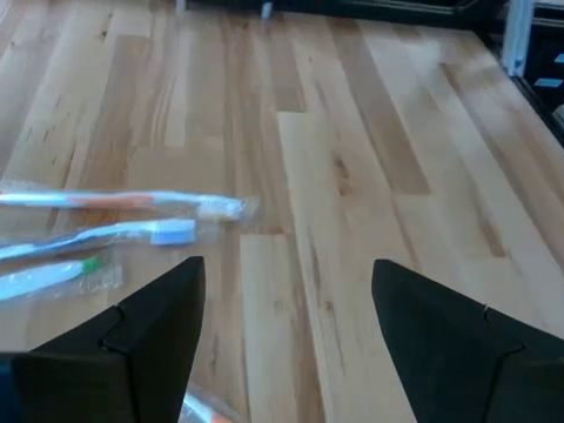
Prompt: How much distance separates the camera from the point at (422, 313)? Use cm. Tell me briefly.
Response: The point at (422, 313) lies at roughly 8.2 centimetres from the camera.

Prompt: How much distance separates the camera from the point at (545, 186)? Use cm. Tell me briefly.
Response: The point at (545, 186) lies at roughly 38.4 centimetres from the camera.

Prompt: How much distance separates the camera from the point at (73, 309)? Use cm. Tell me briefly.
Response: The point at (73, 309) lies at roughly 22.8 centimetres from the camera.

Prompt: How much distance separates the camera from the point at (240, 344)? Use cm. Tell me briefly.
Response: The point at (240, 344) lies at roughly 23.6 centimetres from the camera.

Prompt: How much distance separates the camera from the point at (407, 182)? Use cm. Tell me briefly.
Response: The point at (407, 182) lies at roughly 35.1 centimetres from the camera.

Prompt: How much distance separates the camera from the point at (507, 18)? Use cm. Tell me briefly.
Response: The point at (507, 18) lies at roughly 51.2 centimetres from the camera.

